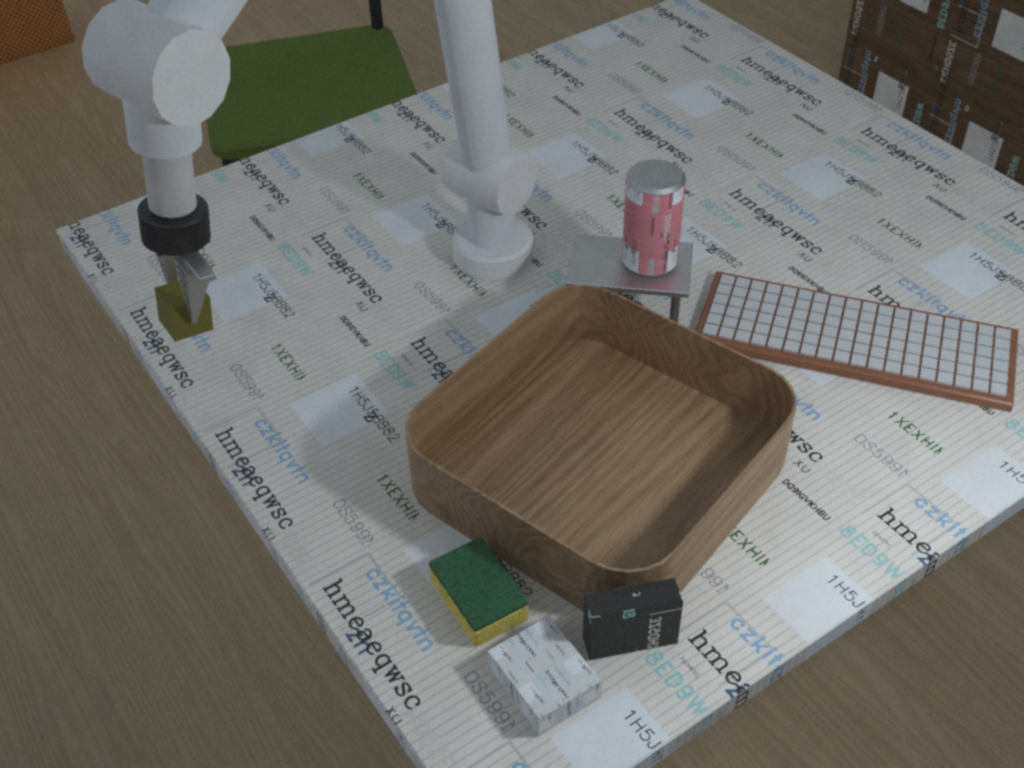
Looking at this photo, is the box near 632,618 farther from the camera than the bin near 600,444? (Y/N)
N.

What is the true 3D distance from the bin near 600,444 to the block near 179,314? Roughly is fine. Reply in plain English.
Measured point to point, the bin near 600,444 and the block near 179,314 are 0.5 m apart.

Is the block near 179,314 nearer the camera than the keyboard near 863,340, or is it the reverse? Reply in plain English.
Between the block near 179,314 and the keyboard near 863,340, the one that comes first in depth is the block.

what is distance between the point at 565,315 and the keyboard near 863,340
Roughly is fine. Reply in plain English.
Going straight from the point at 565,315 to the keyboard near 863,340 covers 0.3 m.

